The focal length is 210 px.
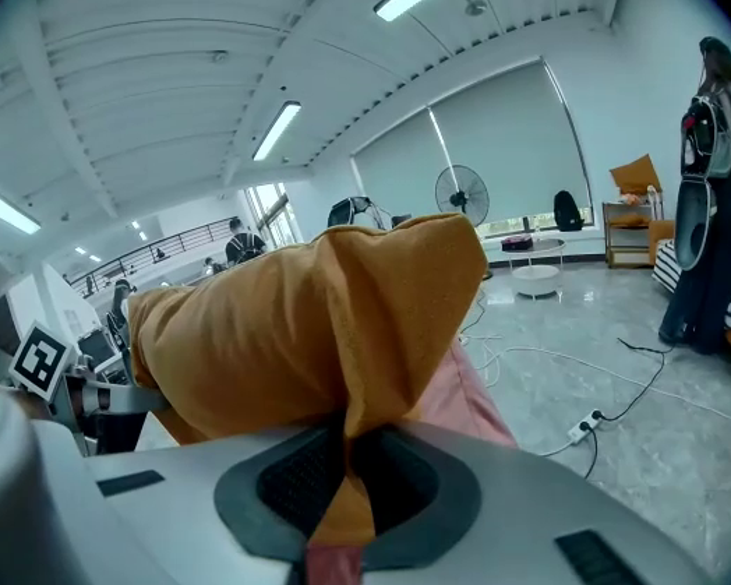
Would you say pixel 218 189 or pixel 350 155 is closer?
pixel 218 189

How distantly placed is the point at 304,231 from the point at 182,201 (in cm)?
314.5

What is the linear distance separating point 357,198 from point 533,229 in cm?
243.4

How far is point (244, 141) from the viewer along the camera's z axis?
7.814 ft

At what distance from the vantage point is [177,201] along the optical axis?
8.644ft

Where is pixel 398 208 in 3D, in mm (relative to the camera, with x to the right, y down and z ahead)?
(603, -1527, 3715)

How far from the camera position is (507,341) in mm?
1302

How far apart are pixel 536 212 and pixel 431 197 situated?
1.573 meters

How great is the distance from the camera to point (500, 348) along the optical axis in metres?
1.267

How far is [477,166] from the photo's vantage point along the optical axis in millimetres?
2610

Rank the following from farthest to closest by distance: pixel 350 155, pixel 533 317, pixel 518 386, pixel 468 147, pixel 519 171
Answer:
pixel 350 155, pixel 468 147, pixel 519 171, pixel 533 317, pixel 518 386

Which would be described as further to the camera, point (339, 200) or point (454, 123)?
point (339, 200)

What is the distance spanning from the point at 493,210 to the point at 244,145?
3.720 m

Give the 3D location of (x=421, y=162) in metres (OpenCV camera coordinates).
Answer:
(0.918, -2.088, 3.085)

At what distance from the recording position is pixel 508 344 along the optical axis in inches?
49.88

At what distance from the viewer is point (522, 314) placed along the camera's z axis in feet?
5.013

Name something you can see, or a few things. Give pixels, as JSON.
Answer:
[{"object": "pillow", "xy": [309, 319]}]

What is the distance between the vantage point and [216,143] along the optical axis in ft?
7.252
